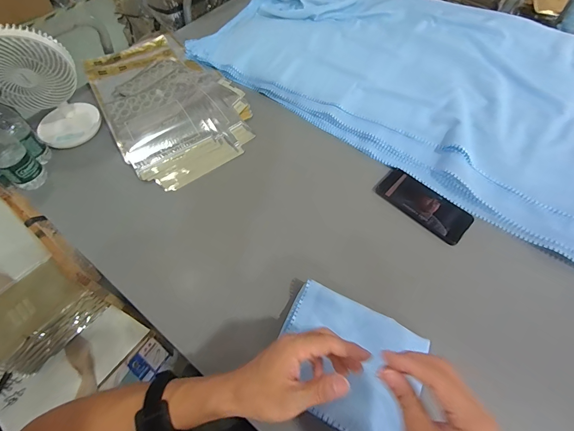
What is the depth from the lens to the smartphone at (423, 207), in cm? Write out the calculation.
Edges: (384, 176), (464, 233)
Real size across the line of sight: about 18.5 cm
Size in the image = sqrt((464 - 384)^2 + (233 - 176)^2) = 98 px
Focal length: about 310 px
Distance from the camera = focal length * real size / size in the image = 310 * 18.5 / 98 = 58.5 cm
